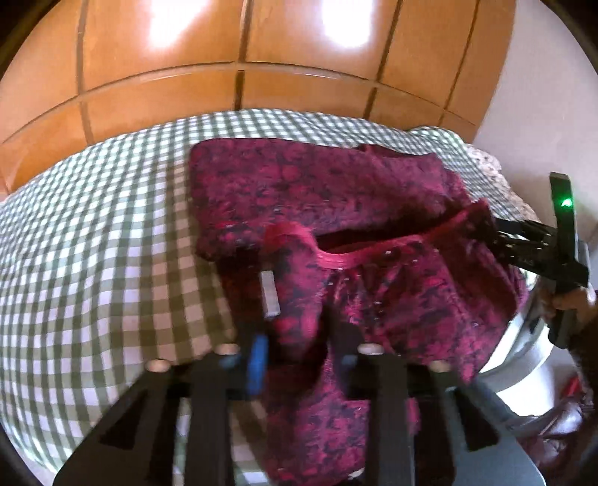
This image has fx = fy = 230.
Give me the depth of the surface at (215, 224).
17.6 centimetres.
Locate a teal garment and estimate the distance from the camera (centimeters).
There isn't a teal garment in this view.
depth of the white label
9.8 centimetres.
